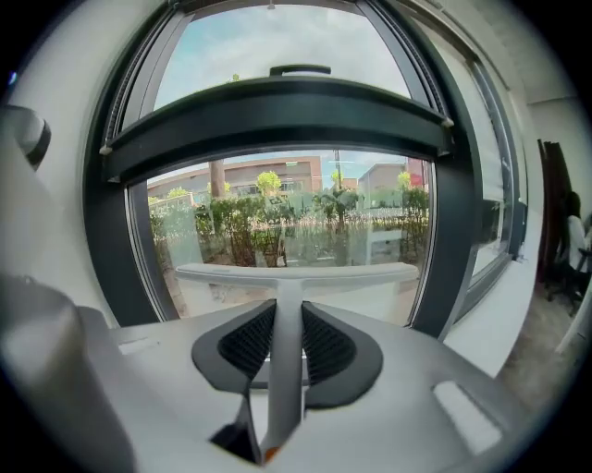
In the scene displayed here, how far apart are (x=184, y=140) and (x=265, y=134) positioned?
139 mm

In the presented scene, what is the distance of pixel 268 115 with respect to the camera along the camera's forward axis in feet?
0.58

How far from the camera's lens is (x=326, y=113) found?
18.2 centimetres

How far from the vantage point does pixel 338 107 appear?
18.0 centimetres

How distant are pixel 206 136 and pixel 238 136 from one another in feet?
0.17

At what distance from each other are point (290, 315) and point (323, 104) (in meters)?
0.29

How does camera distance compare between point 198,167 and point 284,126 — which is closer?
point 284,126

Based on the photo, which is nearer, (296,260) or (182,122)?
(182,122)

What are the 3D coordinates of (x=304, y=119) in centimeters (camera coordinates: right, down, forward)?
(2.0, -17.9, 18.4)

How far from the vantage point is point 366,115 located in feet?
0.61

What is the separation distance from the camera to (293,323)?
95mm

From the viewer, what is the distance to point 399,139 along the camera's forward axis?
20.5 cm

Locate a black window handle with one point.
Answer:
(299,69)

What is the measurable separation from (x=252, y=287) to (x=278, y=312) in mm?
32

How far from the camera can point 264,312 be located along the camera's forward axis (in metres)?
0.09

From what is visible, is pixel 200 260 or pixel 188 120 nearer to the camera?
pixel 188 120

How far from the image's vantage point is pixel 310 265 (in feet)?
1.15

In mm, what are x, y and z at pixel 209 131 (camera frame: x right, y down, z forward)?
(-133, -164, 176)
